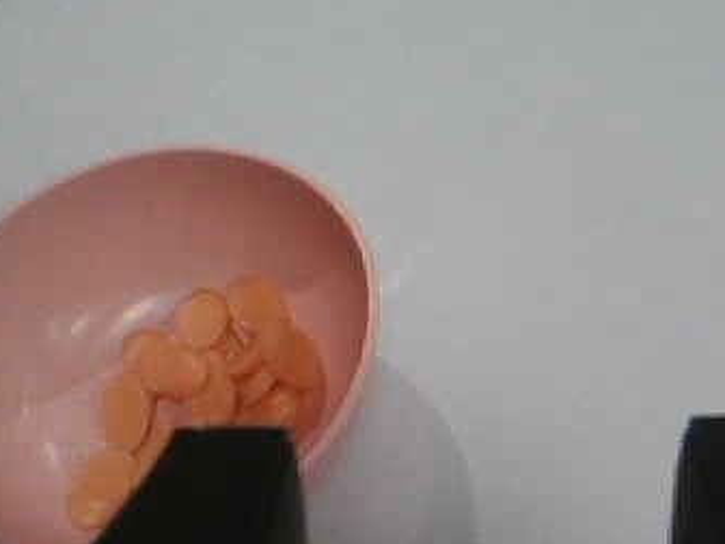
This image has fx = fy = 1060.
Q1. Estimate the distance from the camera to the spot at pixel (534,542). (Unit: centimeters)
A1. Roughly 31.6 centimeters.

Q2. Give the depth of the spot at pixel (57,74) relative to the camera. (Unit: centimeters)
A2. Roughly 45.9 centimeters.

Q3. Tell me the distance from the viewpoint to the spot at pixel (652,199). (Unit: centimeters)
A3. Roughly 37.6 centimeters.

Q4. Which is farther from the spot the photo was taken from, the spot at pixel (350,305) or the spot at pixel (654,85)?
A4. The spot at pixel (654,85).

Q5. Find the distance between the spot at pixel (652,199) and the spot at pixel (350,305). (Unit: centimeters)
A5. Roughly 12.3 centimeters.

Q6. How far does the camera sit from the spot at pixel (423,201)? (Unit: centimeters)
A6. Roughly 39.1 centimeters.

